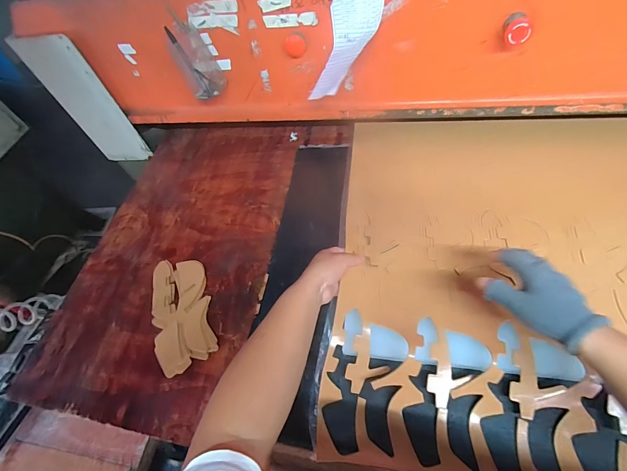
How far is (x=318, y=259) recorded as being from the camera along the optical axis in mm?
448

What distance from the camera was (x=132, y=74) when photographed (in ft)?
2.37

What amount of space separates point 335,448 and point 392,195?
1.393 feet

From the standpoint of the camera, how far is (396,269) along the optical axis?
532mm

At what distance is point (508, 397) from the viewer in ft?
1.39

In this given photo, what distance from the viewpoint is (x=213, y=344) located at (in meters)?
0.54

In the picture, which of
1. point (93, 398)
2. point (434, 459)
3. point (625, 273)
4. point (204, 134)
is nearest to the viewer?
point (434, 459)

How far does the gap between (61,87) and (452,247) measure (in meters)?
0.92

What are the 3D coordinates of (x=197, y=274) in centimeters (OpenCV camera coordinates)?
(-22.2, 7.5, 62.3)

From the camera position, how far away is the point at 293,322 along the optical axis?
38.4 centimetres

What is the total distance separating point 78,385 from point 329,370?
43.9 centimetres

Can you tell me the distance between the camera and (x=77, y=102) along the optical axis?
78.6cm

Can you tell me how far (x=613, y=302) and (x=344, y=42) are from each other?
0.57m

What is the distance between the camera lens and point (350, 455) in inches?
16.68

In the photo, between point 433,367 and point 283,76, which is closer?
point 433,367

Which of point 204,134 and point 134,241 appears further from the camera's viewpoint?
point 204,134

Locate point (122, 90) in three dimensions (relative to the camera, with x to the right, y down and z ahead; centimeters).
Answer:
(-44.3, -33.6, 75.4)

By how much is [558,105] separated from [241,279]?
65.7 centimetres

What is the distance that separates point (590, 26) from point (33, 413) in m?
1.33

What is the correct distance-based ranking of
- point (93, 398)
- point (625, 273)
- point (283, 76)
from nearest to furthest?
point (625, 273) < point (93, 398) < point (283, 76)

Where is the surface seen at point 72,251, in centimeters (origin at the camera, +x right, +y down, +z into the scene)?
(-141.8, 9.3, 191.0)

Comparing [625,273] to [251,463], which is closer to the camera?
[251,463]

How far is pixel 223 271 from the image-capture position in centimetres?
62.7
